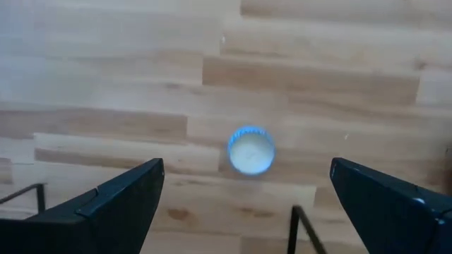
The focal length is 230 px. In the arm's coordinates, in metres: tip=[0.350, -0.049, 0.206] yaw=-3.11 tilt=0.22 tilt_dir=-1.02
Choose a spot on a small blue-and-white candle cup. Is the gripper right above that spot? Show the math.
Small blue-and-white candle cup: at (251, 149)
Going straight down, the gripper lands at: (254, 114)
Error right in the image: about -0.003 m
Error up in the image: about -0.043 m
Image right, in the arm's axes = (cos(yaw), sin(yaw)) = (cos(-3.11), sin(-3.11)) = (-1.000, -0.032)
Image up, in the arm's axes = (-sin(yaw), cos(yaw)) = (0.032, -1.000)
Move = error right * image right + error up * image up = -0.003 * (-1.000, -0.032) + (-0.043) * (0.032, -1.000) = (0.002, 0.043) m
Goal = tip + move = (0.350, -0.049) + (0.002, 0.043) = (0.352, -0.006) m
Length of the move = sqrt(0.002^2 + 0.043^2) = 0.043 m
Lined up (within 0.02 m)? 0.043 >= 0.02, so no
